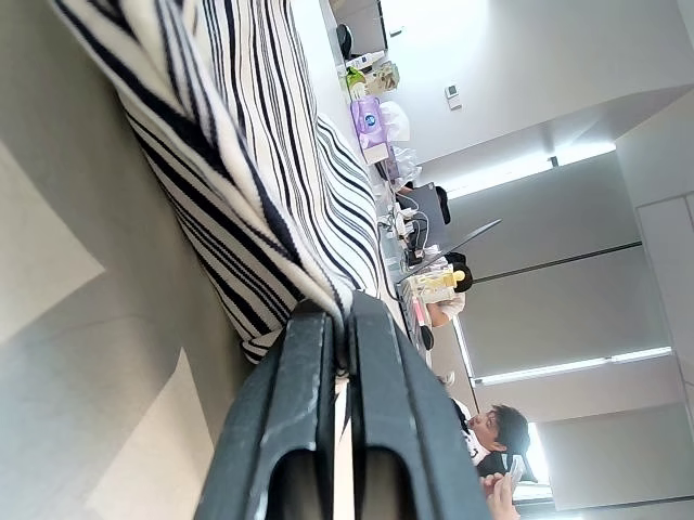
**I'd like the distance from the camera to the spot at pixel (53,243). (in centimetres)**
roughly 7.4 centimetres

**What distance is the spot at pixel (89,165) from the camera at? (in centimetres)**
roughly 8.5 centimetres

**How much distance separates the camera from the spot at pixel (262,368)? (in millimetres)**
roughly 69 millimetres

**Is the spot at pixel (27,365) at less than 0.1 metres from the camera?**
yep

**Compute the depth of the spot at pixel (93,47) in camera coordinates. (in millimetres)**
roughly 67 millimetres

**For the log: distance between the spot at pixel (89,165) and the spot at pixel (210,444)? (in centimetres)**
roughly 8.4 centimetres

